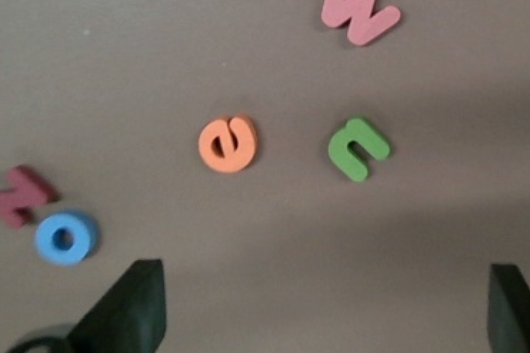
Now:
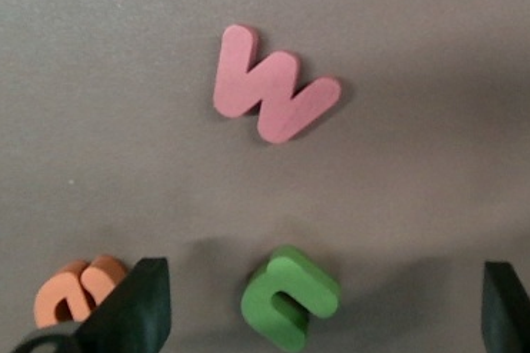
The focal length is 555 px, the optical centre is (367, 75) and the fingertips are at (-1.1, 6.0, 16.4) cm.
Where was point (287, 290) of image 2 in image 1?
[357, 140]
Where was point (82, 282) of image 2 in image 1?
[229, 126]
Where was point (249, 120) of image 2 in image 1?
[342, 30]
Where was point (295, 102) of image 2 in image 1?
[371, 20]
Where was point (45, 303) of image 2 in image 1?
[206, 138]
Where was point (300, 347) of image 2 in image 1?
[363, 178]
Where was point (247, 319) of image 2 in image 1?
[331, 156]
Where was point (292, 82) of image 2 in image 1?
[370, 7]
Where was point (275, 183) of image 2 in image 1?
[354, 72]
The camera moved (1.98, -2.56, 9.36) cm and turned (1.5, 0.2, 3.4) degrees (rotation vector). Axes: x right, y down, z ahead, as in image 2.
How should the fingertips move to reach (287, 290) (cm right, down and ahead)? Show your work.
Match in image 1: (357, 140)
Lens distortion: small
Without the rotation = (357, 140) rotated by (-1.5, -0.2, -3.4) degrees = (359, 155)
Shift in y = 155 - 290 = -135 px
Pixels from centre = 155 - 75 = 80 px
Depth = (focal length × move down - pixels from centre × move ahead) / shift = (555 × (-2.56) - 80 × 9.36) / (-135) = (-1420.8 - 748.8) / (-135) = -2169.6 / (-135) = 16.1 cm
Right of the camera = (x - centre x) × depth / focal length = (287 - 367) × 16.1 / 555 = -2.3 cm
Down from the camera = (y - centre y) × depth / focal length = (290 - 75) × 16.1 / 555 = 6.2 cm
Offset = (right, down, depth) - fingertips = (-2.3, 6.2, 16.1) - (-1.1, 6.0, 16.4) = (-1.2, 0.2, -0.3) cm
If I closed now, would that point be between the fingertips? yes
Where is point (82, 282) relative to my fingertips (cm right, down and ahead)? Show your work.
Match in image 1: (229, 126)
Lens distortion: small
Without the rotation = (229, 126) rotated by (-1.5, -0.2, -3.4) degrees = (230, 149)
Shift in x = 230 - 82 = 148 px
Pixels from centre = 230 - 367 = -137 px
Depth = (focal length × move right - pixels from centre × move ahead) / shift = (555 × 1.98 - (-137) × 9.36) / 148 = (1098.9 - (-1282.32)) / 148 = 2381.22 / 148 = 16.1 cm
Right of the camera ≈ -8.4 cm
Down from the camera ≈ 6.1 cm
Offset = (right, down, depth) - fingertips = (-8.4, 6.1, 16.1) - (-1.1, 6.0, 16.4) = (-7.3, 0.1, -0.3) cm
If I closed now, would that point be between the fingertips? no
